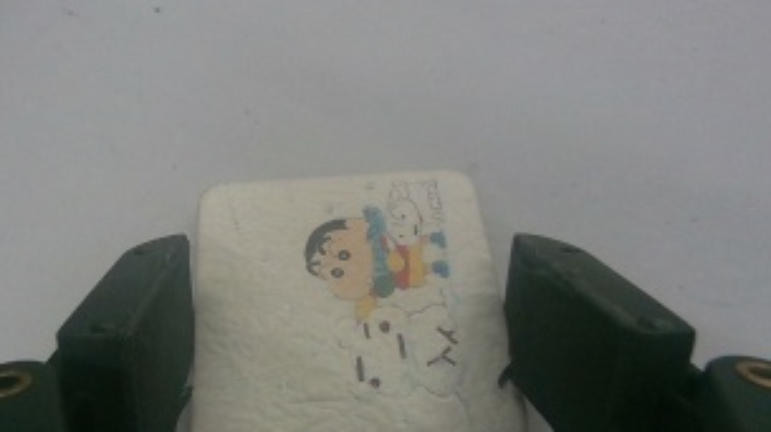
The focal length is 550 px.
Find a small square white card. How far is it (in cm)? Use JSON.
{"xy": [352, 337], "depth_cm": 9.0}
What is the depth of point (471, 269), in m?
0.095
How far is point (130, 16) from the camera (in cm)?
15.2
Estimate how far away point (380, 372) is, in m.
0.088
